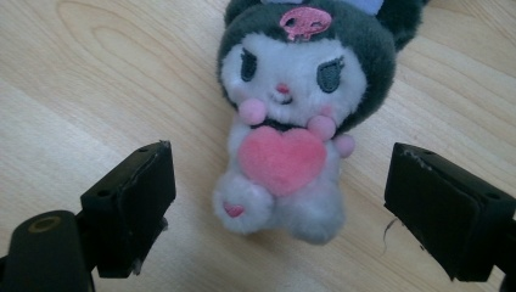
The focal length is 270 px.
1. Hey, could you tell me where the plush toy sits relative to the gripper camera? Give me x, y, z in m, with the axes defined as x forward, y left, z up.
(0.092, -0.018, 0.033)
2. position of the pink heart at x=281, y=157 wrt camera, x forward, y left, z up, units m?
(0.092, -0.008, -0.004)
